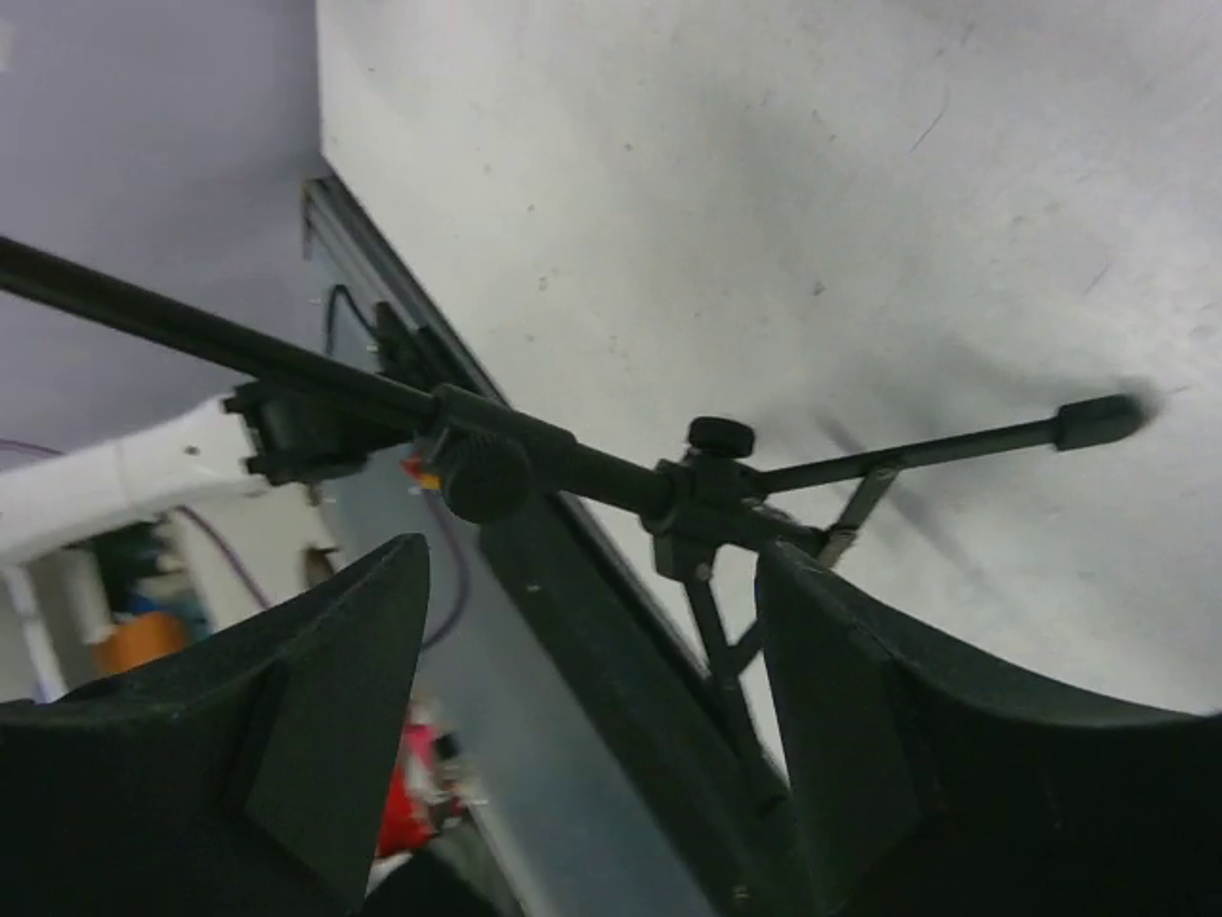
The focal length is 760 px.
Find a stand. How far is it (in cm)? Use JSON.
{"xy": [493, 453], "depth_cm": 17.9}
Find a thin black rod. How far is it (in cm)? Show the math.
Position in the image: (1041, 430)
Edge pixels: (759, 484), (1059, 429)
Apparent size = √((1059 − 759)² + (484 − 429)²) = 305 px
True size ≈ 8.8 cm
Depth = focal length × true size ÷ apparent size = 760 × 8.8 ÷ 305 = 21.9 cm
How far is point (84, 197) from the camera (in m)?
0.643
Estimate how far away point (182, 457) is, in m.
0.516
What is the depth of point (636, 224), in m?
0.357
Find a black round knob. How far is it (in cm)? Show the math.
Position in the image: (718, 438)
Edge pixels: (688, 432), (752, 443)
Apparent size = √((752 − 688)² + (443 − 432)²) = 65 px
True size ≈ 2.0 cm
Depth = focal length × true size ÷ apparent size = 760 × 2.0 ÷ 65 = 23.4 cm
